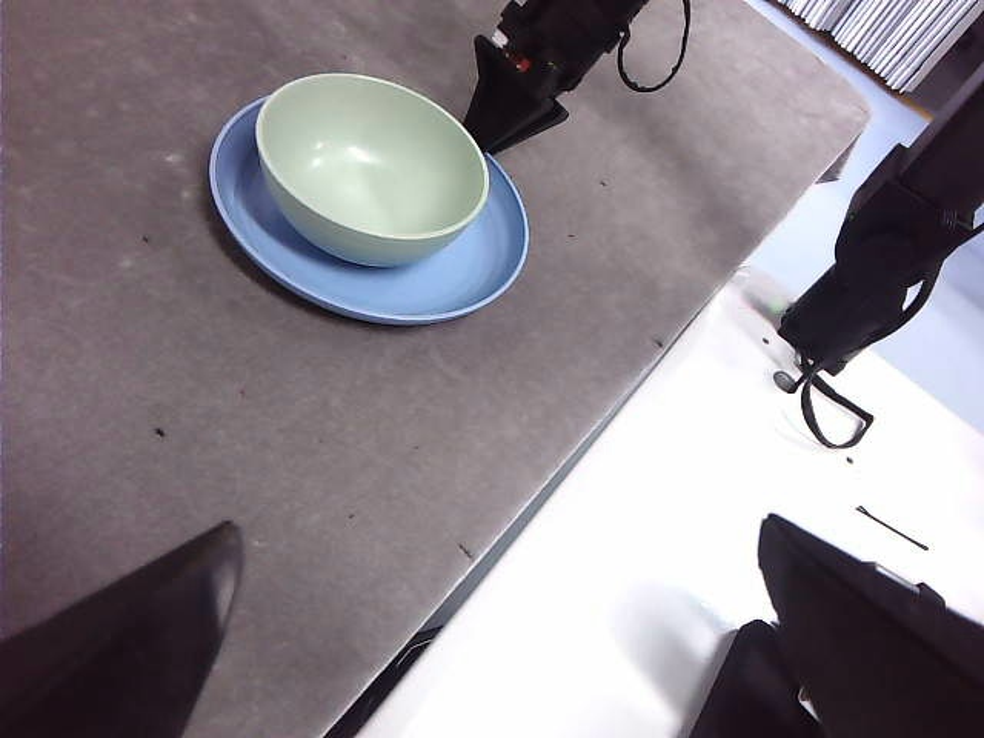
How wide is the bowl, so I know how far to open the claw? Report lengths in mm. 133 millimetres
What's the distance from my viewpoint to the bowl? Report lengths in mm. 470 millimetres
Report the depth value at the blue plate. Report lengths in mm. 448 millimetres
